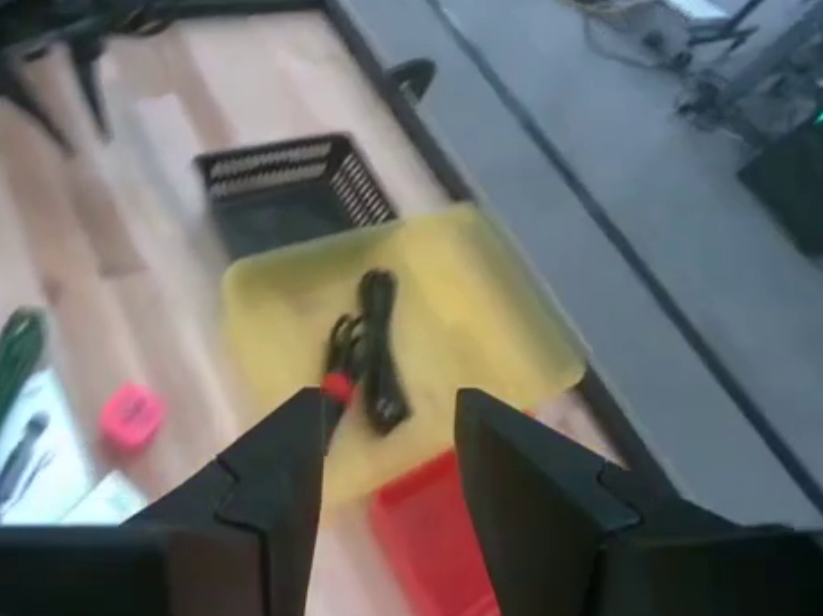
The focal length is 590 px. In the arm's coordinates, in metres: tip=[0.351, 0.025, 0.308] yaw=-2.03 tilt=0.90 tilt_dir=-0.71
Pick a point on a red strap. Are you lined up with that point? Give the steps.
Red strap: pixel (336, 387)
Where the gripper would land if it went straight down: (203, 564)
Offset right in the picture ≈ 0.083 m
Offset up in the picture ≈ 0.126 m
Picture right, in the arm's axes = (cos(yaw), sin(yaw)) = (cos(-2.03), sin(-2.03)) = (-0.443, -0.896)
Picture up, in the arm's axes = (-sin(yaw), cos(yaw)) = (0.896, -0.443)
Move = offset right * picture right + offset up * picture up = 0.083 * (-0.443, -0.896) + 0.126 * (0.896, -0.443) = (0.076, -0.130) m
Goal = tip + move = (0.351, 0.025) + (0.076, -0.130) = (0.427, -0.105) m
Length of the move = sqrt(0.076^2 + (-0.130)^2) = 0.151 m
Lined up (within 0.02 m)? 0.151 >= 0.02, so no
